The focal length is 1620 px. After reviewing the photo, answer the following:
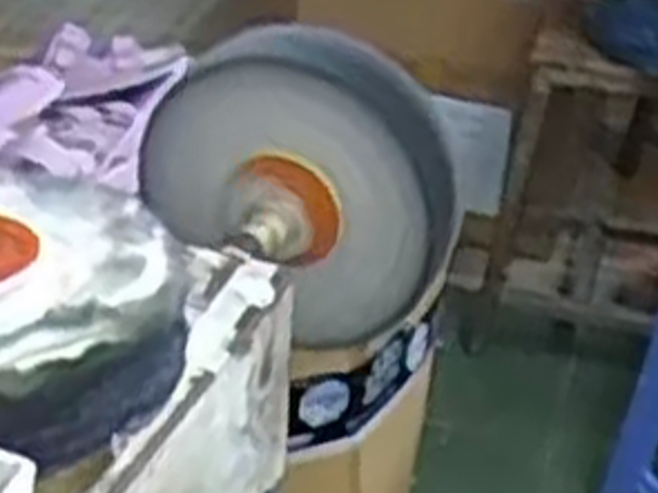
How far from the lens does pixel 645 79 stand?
2479 millimetres

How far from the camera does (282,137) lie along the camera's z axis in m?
1.15

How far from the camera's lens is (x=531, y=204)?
9.352 ft

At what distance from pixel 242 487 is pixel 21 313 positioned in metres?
0.22

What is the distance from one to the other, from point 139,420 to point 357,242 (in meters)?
0.43

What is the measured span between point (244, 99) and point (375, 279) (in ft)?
0.57

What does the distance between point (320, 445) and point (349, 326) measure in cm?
43.7

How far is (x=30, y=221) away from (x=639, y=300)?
2162mm

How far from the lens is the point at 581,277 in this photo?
2.88 m

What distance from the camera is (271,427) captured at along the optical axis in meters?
0.93

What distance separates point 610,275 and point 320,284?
1.73 meters

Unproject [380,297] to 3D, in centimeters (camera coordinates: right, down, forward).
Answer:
(3.9, 3.9, 121.6)

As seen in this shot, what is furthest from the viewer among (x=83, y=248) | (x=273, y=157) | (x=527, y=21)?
(x=527, y=21)

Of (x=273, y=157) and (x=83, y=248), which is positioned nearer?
(x=83, y=248)

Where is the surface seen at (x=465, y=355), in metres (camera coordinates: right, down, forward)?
(0.232, 0.187, 2.757)

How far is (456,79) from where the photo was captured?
2.93 m

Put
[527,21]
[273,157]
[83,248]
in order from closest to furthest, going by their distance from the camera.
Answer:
[83,248] < [273,157] < [527,21]

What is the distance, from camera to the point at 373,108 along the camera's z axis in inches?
43.35

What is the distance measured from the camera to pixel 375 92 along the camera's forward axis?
1107 millimetres

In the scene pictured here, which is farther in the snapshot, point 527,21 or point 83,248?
point 527,21

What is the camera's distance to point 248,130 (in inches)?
45.33

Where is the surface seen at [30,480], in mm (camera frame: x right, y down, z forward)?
(-126, 99, 677)
